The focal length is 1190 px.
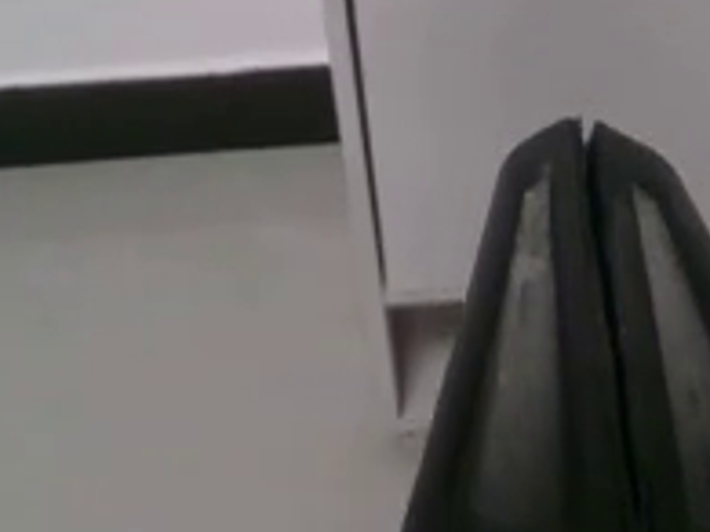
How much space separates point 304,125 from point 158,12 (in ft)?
0.30

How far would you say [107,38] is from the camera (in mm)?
572

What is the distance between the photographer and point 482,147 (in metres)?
0.39

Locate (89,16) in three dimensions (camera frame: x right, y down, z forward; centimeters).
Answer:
(-12.2, -11.7, 56.3)

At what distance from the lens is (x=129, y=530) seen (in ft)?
1.69

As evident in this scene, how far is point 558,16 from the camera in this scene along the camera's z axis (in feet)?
1.13

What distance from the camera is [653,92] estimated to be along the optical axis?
1.212 ft

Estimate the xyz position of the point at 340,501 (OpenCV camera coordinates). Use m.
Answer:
(-0.005, 0.099, 0.513)

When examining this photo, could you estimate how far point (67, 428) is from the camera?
545 millimetres

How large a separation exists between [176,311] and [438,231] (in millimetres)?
196

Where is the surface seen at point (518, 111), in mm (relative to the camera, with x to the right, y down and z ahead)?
(53, -49, 373)

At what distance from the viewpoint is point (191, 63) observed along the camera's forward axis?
0.58 metres

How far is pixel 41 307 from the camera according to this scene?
1.904 ft

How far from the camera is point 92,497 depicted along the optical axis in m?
0.53
